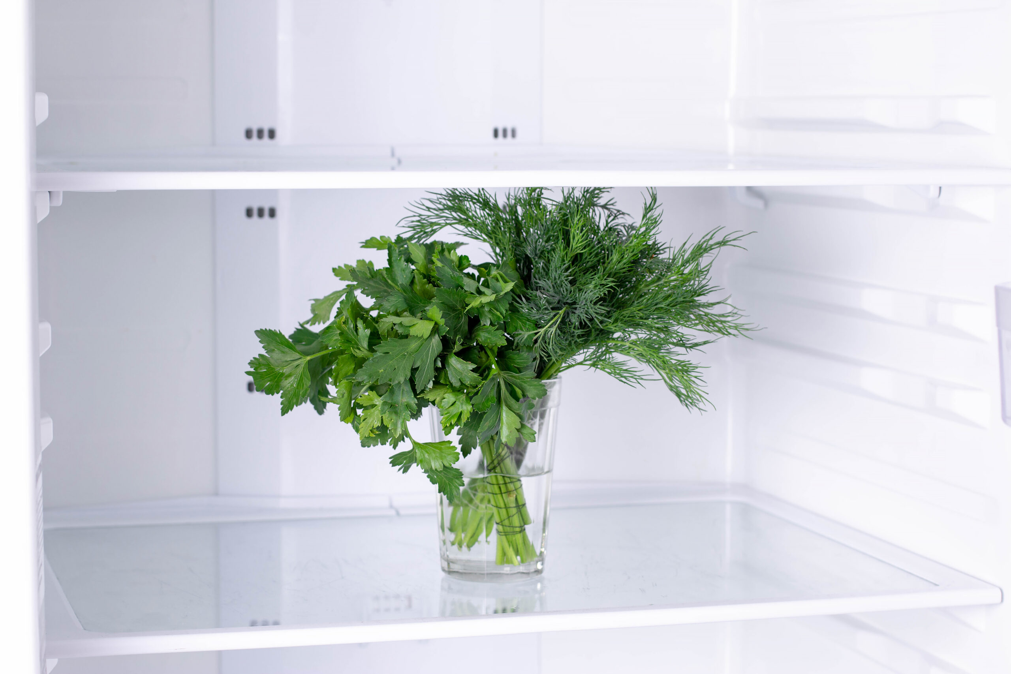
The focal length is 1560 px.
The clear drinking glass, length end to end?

117 millimetres

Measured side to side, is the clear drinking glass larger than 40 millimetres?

yep

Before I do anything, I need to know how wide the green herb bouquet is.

256 millimetres

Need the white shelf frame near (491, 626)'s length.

493 millimetres

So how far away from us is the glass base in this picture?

863 millimetres

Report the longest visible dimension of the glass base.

55 millimetres

